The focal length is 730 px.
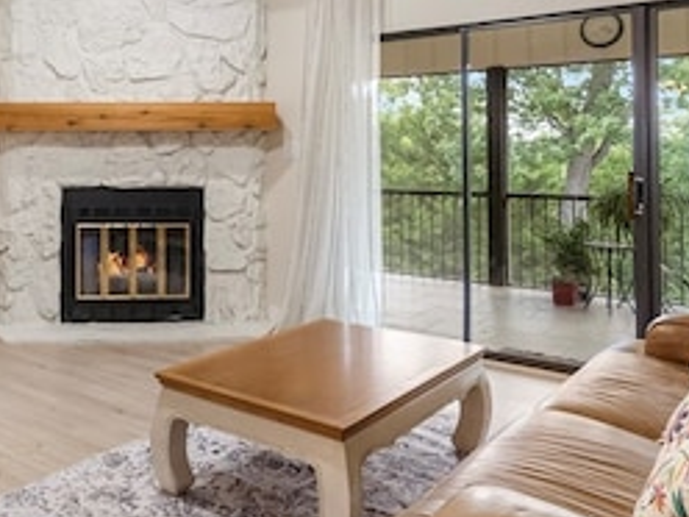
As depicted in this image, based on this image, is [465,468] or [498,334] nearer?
[465,468]

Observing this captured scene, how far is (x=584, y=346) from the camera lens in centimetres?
492

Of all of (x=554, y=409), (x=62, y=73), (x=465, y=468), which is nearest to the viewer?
(x=465, y=468)

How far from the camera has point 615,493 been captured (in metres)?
1.92

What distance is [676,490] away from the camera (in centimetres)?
145

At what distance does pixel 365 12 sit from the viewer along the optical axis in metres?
4.57

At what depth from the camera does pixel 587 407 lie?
247 centimetres

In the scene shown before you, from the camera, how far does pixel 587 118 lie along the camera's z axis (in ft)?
14.7

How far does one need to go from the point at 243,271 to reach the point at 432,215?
5.34 ft

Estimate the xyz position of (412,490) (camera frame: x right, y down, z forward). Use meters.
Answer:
(0.19, 0.80, 2.94)

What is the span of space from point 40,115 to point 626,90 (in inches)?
130

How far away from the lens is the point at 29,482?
2621 millimetres

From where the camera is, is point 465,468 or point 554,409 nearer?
point 465,468

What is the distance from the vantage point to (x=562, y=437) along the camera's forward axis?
86.0 inches

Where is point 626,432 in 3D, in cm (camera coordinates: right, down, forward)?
(70, 44, 235)

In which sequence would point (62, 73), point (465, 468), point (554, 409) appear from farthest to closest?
1. point (62, 73)
2. point (554, 409)
3. point (465, 468)

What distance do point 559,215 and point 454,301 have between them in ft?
4.26

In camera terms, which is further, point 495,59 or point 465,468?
point 495,59

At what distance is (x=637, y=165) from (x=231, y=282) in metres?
2.44

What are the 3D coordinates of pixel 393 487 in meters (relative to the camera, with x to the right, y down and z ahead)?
(0.12, 0.80, 2.95)

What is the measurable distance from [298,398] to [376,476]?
717mm

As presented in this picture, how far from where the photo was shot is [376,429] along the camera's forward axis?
2.42 m

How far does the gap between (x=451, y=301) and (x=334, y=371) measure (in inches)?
131
